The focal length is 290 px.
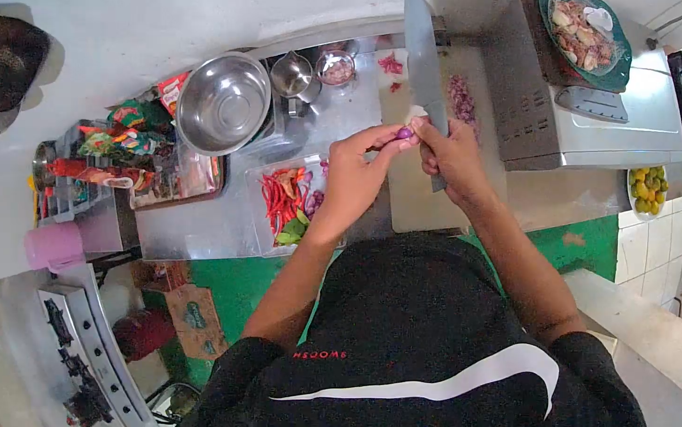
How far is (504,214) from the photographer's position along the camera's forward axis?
31.5 centimetres

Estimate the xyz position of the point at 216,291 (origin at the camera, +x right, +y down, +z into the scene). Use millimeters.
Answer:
(-754, 473, 1594)

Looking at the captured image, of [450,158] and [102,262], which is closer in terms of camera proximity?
[450,158]

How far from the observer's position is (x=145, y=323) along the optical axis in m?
1.595

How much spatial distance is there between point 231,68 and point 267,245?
1.404ft

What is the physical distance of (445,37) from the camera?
0.548 meters

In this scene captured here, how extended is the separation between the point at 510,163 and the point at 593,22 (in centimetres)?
36.5

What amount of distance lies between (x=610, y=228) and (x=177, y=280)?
2723 millimetres

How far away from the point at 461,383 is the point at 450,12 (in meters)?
0.654

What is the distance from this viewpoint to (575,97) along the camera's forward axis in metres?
0.322

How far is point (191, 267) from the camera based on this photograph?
1.558 meters

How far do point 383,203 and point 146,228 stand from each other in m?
0.733

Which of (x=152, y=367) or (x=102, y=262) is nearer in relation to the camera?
(x=102, y=262)

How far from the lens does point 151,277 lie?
5.005ft

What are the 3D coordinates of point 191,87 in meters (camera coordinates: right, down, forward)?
(-0.340, -0.279, 0.545)

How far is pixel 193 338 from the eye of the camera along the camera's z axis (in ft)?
5.495

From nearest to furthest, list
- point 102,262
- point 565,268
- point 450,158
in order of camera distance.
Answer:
point 450,158 → point 102,262 → point 565,268

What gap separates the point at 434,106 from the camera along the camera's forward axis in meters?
0.345

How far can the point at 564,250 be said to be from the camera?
126.2cm

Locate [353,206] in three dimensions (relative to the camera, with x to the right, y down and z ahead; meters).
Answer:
(0.016, -0.009, 0.368)

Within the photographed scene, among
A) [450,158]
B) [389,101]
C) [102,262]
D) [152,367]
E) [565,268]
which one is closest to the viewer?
[450,158]

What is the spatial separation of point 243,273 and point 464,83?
1.429 meters
